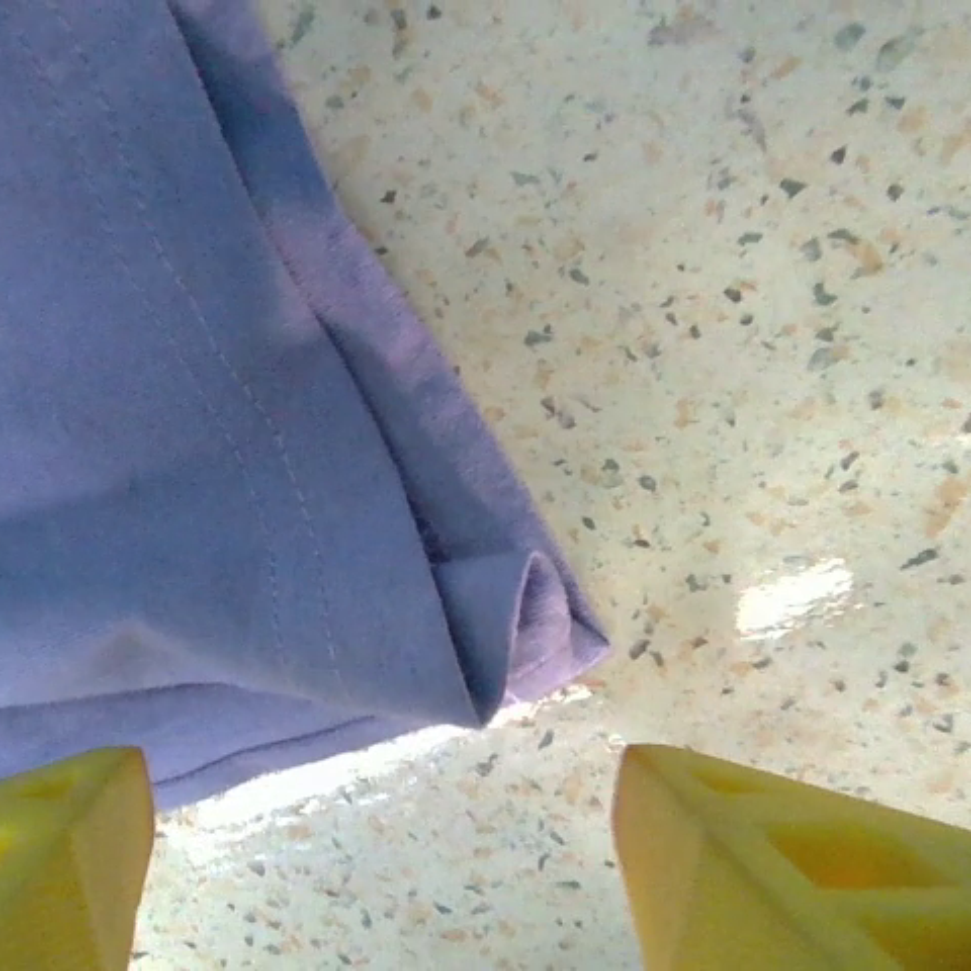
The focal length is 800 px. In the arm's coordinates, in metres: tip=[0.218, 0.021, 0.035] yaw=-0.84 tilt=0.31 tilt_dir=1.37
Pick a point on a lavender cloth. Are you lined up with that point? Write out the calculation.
Lavender cloth: at (106, 456)
Going straight down, the gripper lands at: (406, 713)
Error right in the picture: about -0.047 m
Error up in the picture: about 0.035 m
Picture right, in the arm's axes = (cos(yaw), sin(yaw)) = (cos(-0.84), sin(-0.84)) = (0.667, -0.745)
Picture up, in the arm's axes = (-sin(yaw), cos(yaw)) = (0.745, 0.667)
Move = error right * picture right + error up * picture up = -0.047 * (0.667, -0.745) + 0.035 * (0.745, 0.667) = (-0.005, 0.058) m
Goal = tip + move = (0.218, 0.021) + (-0.005, 0.058) = (0.213, 0.079) m
Length of the move = sqrt((-0.005)^2 + 0.058^2) = 0.058 m
Lined up (within 0.02 m)? 0.058 >= 0.02, so no
